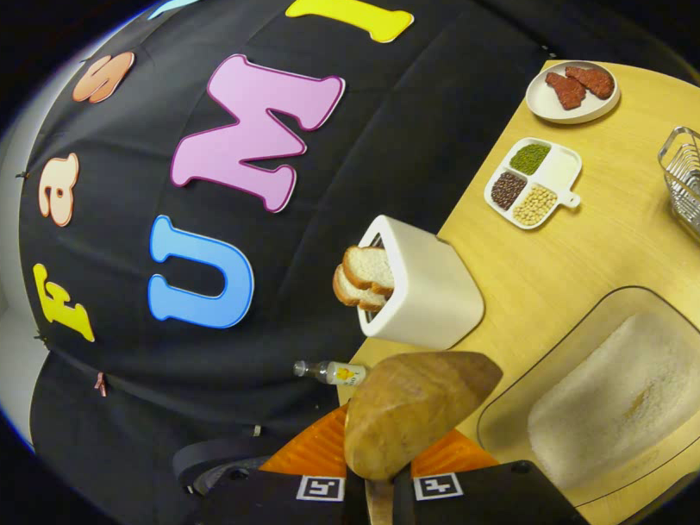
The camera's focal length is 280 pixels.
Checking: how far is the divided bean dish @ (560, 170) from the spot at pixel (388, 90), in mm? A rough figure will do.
410 millimetres

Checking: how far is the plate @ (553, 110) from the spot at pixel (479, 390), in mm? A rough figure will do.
535 millimetres

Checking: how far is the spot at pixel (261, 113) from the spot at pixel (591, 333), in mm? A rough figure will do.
706 millimetres

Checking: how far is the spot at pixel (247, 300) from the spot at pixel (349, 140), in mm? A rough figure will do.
513 millimetres

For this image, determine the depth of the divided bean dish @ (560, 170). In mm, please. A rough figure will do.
295 millimetres

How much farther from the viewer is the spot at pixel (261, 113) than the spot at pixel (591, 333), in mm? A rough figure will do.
288 millimetres

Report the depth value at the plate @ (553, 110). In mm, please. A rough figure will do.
315 millimetres

